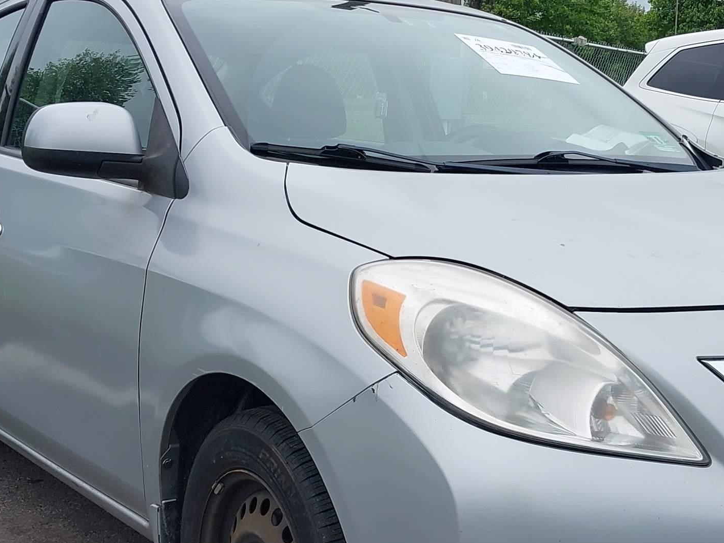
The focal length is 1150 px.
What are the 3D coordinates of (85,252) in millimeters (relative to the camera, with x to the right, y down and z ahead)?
(-655, -43, 2800)

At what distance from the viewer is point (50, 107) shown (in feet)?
8.70

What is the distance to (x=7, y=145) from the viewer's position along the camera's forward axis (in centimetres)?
345

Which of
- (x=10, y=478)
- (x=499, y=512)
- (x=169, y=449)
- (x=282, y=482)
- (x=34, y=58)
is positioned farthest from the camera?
(x=10, y=478)

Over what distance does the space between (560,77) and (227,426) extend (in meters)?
1.66

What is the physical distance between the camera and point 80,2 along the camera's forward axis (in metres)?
3.30

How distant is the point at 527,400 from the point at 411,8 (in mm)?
1962

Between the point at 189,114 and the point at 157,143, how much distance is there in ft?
0.33

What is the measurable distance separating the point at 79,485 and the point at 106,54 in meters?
1.12

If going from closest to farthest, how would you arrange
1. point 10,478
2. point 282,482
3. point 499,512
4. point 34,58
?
point 499,512 < point 282,482 < point 34,58 < point 10,478

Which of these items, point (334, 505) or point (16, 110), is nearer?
point (334, 505)

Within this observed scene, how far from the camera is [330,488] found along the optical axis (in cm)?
196

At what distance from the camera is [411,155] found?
2.68m

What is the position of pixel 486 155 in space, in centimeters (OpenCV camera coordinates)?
(30, -28, 279)

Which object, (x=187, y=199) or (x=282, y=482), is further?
(x=187, y=199)

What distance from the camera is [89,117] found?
262cm

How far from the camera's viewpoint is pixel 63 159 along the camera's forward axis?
8.54 ft

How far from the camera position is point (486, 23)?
3.63 meters

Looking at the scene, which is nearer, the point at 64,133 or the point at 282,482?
the point at 282,482

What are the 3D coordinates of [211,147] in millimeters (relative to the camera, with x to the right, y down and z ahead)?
(-326, -268, 2549)

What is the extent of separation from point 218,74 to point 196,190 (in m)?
0.37

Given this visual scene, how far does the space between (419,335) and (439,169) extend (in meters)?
0.75

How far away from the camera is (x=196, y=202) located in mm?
2511
